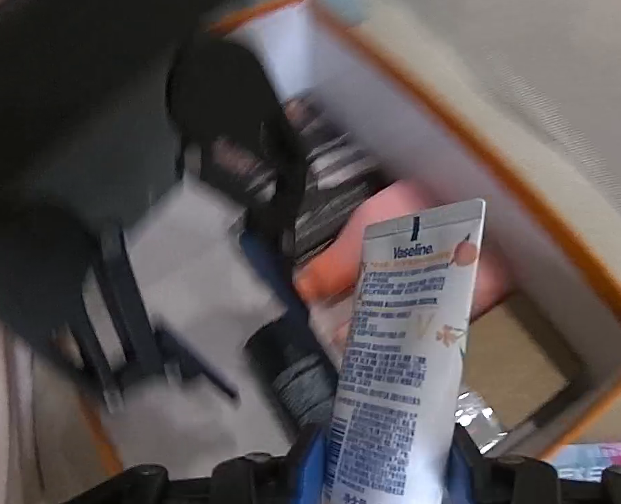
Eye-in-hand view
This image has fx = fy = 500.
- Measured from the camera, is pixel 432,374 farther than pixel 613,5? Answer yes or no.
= No.
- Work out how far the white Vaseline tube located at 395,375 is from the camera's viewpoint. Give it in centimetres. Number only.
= 12.2
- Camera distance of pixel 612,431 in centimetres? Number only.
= 26.7
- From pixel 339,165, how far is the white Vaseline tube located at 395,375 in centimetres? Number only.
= 22.2
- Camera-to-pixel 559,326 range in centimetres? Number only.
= 25.0
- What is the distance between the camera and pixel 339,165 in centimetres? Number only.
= 32.5
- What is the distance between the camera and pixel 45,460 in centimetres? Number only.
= 25.8
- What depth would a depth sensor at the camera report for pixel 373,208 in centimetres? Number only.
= 29.0
